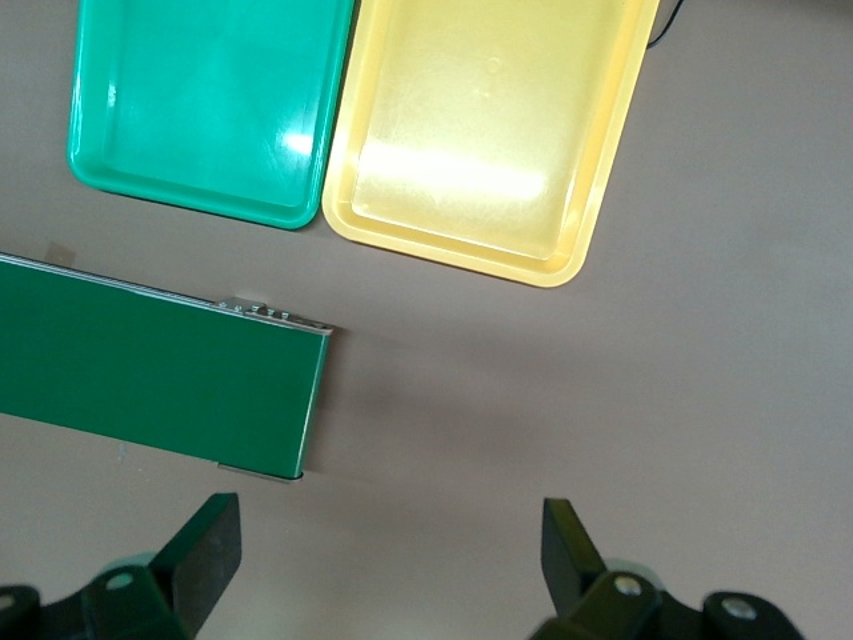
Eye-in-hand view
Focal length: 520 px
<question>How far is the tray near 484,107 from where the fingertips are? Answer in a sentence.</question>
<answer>Measured at the fingertips, my distance to the tray near 484,107 is 44.6 centimetres.</answer>
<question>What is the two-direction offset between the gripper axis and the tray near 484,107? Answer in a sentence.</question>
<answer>In the gripper's frame, pointing the fingers straight at the tray near 484,107 calls for a shift of 6.9 centimetres right and 23.1 centimetres up.</answer>
